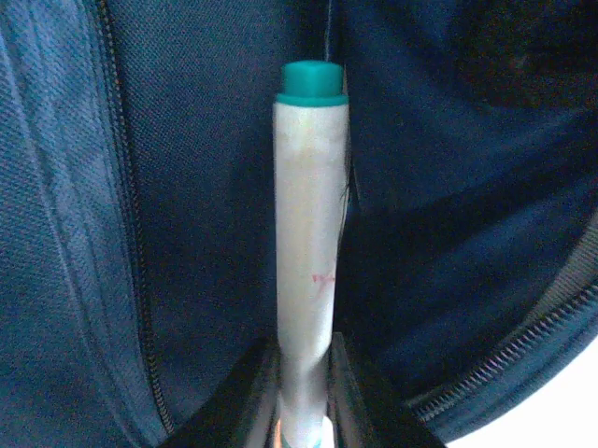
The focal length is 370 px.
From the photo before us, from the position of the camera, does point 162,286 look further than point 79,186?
Yes

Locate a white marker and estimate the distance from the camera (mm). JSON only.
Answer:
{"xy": [307, 233], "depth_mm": 75}

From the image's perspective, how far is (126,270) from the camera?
92 mm

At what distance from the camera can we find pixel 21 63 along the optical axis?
2.50 inches

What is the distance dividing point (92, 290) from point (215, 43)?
0.07 meters

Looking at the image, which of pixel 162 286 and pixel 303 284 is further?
pixel 162 286

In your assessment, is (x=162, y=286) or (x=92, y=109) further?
(x=162, y=286)

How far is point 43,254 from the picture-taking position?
81mm

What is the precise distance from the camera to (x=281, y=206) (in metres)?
0.07

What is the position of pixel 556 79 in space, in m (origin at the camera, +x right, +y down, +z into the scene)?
(0.050, -0.028, 0.070)

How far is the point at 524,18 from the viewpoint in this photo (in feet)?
0.22

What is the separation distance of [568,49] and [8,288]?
126 millimetres

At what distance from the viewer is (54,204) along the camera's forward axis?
0.255ft

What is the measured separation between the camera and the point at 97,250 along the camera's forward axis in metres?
0.09

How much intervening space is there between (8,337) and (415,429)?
0.304ft

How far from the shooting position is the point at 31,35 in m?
0.06

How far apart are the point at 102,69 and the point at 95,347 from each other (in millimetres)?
70

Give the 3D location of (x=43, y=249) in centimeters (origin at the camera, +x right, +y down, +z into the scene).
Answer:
(-5.7, 0.6, 8.1)
